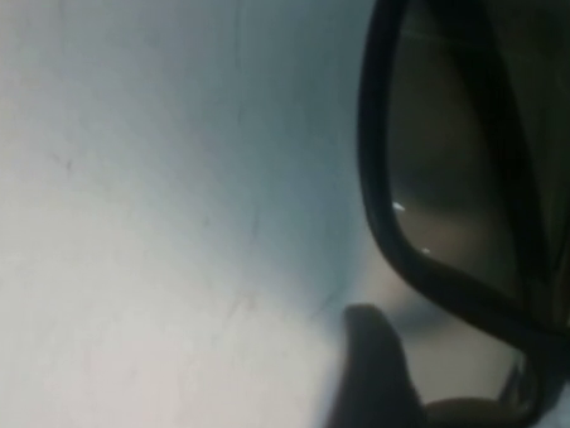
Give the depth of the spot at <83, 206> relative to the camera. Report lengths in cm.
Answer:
12.1 centimetres
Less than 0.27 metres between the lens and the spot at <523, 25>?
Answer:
Yep
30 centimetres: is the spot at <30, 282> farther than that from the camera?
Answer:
Nope
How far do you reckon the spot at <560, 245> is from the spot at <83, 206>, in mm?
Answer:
79 millimetres
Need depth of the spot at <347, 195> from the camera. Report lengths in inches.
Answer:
5.0 inches
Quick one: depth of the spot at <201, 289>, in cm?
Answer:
12.9 centimetres
